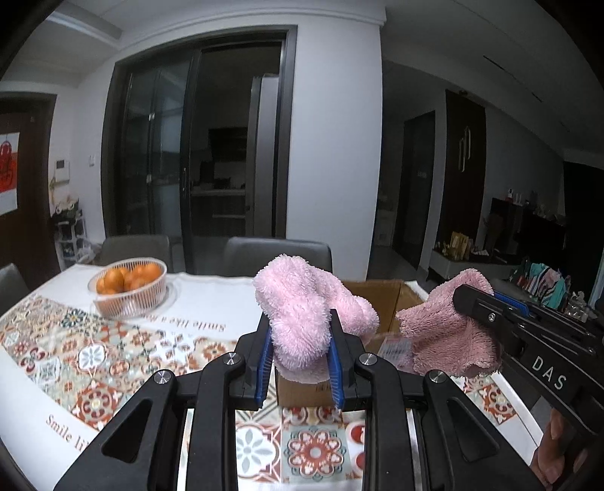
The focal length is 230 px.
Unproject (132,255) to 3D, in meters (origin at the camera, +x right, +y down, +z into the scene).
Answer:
(-0.629, -0.007, 0.715)

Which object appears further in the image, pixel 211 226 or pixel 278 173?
pixel 211 226

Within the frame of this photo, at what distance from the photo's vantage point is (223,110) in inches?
115.74

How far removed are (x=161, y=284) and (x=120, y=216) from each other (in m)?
1.599

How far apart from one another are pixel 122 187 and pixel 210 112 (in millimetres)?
2244

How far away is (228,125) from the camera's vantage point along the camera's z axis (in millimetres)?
3041

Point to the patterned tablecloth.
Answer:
[94,363]

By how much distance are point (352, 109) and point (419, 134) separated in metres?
2.025

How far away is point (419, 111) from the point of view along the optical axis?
243.3cm

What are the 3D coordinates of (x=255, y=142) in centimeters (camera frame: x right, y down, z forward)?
(-31.9, -83.1, 152.4)

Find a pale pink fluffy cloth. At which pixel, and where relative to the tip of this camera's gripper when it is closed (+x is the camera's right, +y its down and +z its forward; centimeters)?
(302, 314), offset (0.2, -1.0, -3.2)

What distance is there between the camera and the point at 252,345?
0.298ft

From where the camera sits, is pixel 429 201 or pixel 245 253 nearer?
pixel 245 253

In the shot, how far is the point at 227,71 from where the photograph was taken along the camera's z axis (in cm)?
219.8

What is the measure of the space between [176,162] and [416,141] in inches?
117.96

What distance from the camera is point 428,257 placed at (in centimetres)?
250.0

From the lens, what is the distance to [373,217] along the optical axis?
1.491 m

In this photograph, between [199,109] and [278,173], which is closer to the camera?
[278,173]

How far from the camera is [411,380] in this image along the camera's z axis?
0.068 m

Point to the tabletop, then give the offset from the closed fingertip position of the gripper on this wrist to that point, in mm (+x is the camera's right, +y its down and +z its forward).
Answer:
(211, 298), offset (-235, 78, 460)
